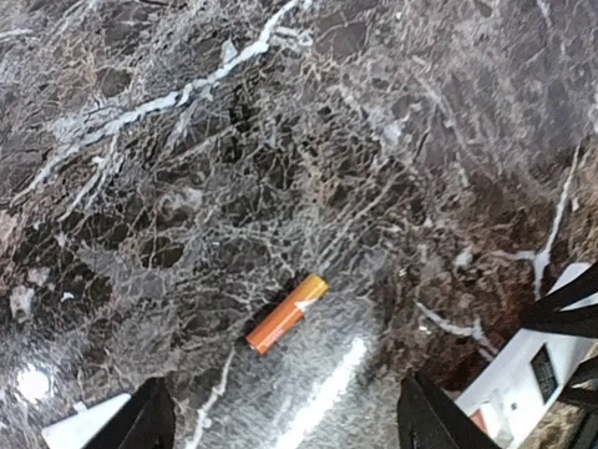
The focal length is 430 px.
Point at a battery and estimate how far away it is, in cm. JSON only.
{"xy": [285, 314], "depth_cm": 18.1}
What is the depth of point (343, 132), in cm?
21.6
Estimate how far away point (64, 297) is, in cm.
16.8
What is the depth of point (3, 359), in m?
0.153
